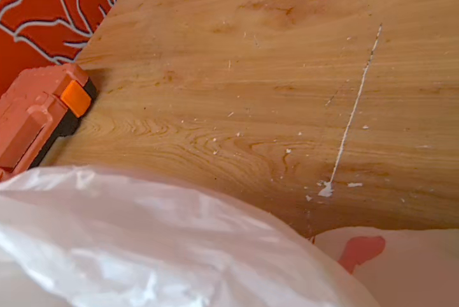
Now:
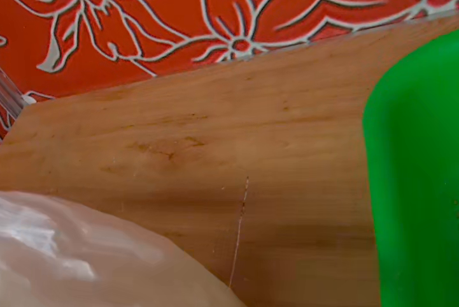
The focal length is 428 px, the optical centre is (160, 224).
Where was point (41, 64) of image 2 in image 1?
out of view
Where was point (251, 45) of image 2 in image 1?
out of view
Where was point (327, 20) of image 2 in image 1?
out of view
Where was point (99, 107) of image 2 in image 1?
out of view
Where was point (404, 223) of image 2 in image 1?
out of view
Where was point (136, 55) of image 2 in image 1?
out of view
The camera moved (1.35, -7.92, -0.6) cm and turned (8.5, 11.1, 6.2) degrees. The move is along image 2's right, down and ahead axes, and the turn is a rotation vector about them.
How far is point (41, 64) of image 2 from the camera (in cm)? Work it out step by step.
In image 1: out of view, so can't triangulate
Depth ≈ 78.0 cm
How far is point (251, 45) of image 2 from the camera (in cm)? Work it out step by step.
In image 1: out of view, so can't triangulate
Depth ≈ 58.6 cm
